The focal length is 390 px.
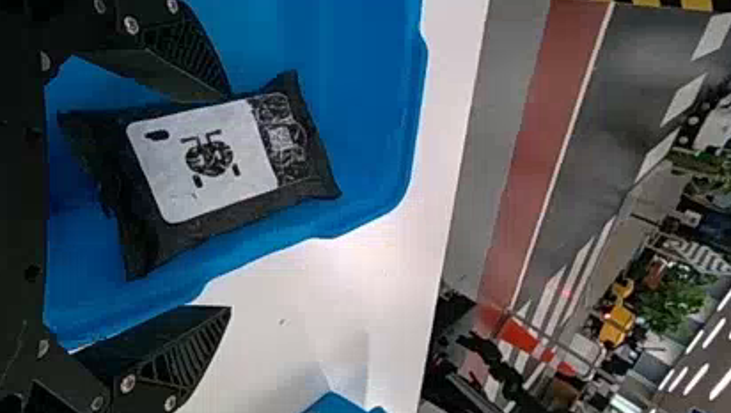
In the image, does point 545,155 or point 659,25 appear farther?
point 659,25

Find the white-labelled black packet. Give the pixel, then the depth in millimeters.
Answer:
[309,174], 263 millimeters

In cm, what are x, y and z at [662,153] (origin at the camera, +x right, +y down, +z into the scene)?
(536.6, -96.2, 680.7)

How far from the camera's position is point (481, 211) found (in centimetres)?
244.4

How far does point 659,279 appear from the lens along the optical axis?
31.779 ft

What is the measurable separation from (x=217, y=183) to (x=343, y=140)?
0.352 ft

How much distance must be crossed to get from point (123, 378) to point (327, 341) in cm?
33.9

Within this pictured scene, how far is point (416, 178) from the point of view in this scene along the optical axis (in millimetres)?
433

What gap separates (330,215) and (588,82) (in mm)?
3256

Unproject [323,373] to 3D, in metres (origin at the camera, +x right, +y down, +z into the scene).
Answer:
(-0.051, 0.204, 0.469)

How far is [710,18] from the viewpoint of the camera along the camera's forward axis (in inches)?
191.20

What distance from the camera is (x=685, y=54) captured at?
15.724 ft

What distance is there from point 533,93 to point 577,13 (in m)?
0.553

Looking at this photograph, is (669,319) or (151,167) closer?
(151,167)

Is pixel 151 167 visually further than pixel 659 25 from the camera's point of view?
No

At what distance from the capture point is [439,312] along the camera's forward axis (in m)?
2.007

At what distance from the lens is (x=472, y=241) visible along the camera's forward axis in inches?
100.34

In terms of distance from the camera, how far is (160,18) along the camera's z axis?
137 mm
